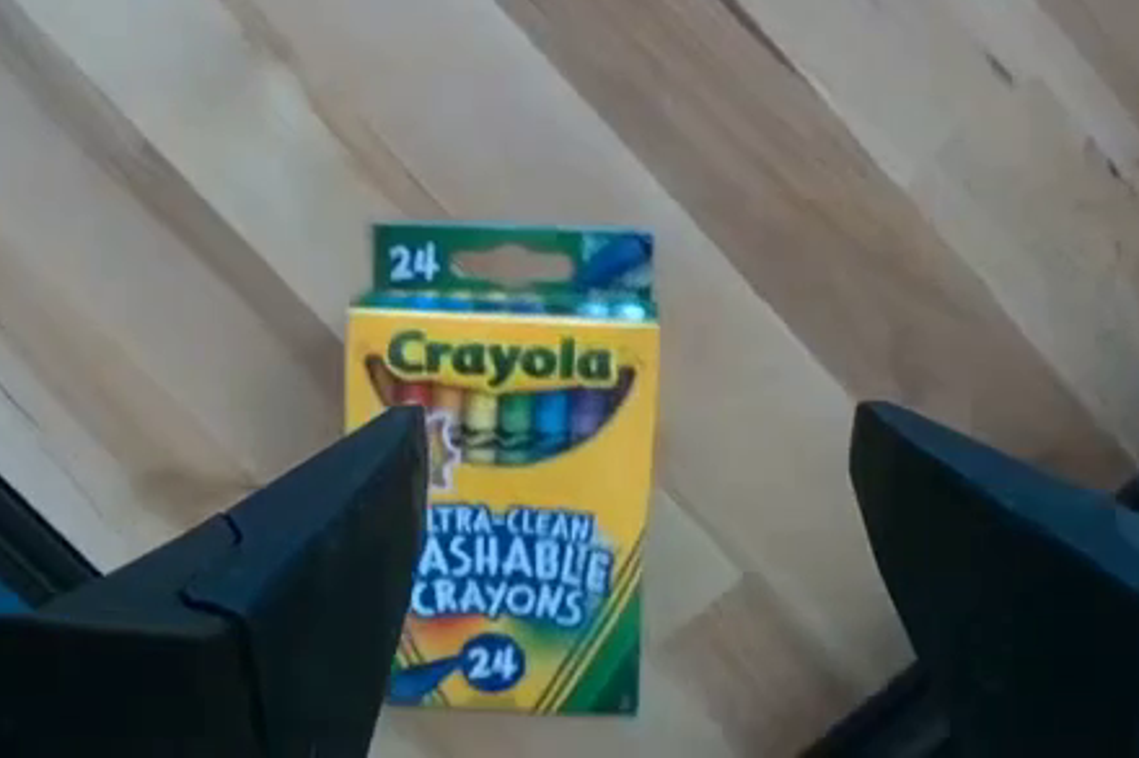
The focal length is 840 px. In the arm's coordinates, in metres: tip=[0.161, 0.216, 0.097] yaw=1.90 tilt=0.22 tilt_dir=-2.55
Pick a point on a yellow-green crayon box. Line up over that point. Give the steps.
Yellow-green crayon box: pixel (503, 485)
Where the gripper would land: (638, 325)
Error right in the picture ≈ -0.030 m
Error up in the picture ≈ -0.036 m
Picture right, in the arm's axes = (cos(yaw), sin(yaw)) = (cos(1.90), sin(1.90)) = (-0.323, 0.946)
Picture up, in the arm's axes = (-sin(yaw), cos(yaw)) = (-0.946, -0.323)
Move = error right × picture right + error up × picture up = -0.030 × (-0.323, 0.946) + (-0.036) × (-0.946, -0.323) = (0.044, -0.017) m
Goal = tip + move = (0.161, 0.216) + (0.044, -0.017) = (0.205, 0.199) m
Distance to move = √(0.044² + (-0.017)²) = 0.047 m
Lined up before the move (within 0.02 m)? 0.047 ≥ 0.02, so no
